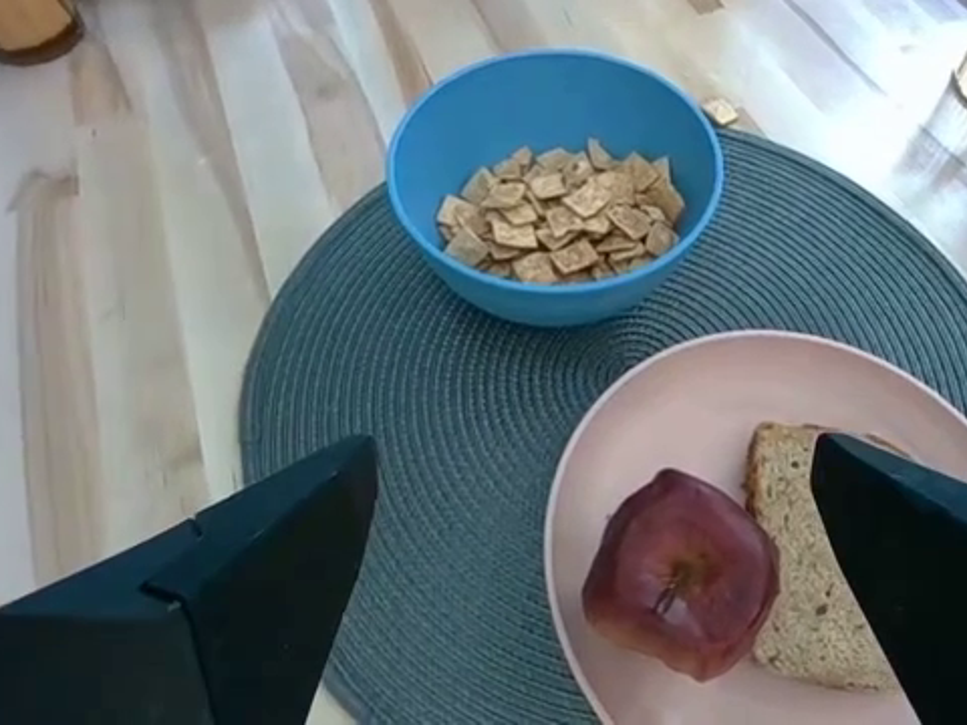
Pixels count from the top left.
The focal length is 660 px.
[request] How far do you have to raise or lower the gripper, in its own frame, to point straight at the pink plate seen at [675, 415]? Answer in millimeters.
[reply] 72 mm down
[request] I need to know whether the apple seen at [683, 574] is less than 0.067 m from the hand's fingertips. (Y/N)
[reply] N
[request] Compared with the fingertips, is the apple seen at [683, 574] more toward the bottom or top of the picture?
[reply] bottom
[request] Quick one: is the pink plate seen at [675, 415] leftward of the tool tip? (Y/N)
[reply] N
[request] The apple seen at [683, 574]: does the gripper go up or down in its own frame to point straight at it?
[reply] down
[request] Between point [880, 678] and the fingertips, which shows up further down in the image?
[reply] point [880, 678]
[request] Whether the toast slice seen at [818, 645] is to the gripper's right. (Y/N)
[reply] Y
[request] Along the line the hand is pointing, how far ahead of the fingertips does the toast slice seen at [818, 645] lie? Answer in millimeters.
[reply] 93 mm
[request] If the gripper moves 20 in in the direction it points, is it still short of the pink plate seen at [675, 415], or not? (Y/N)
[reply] N
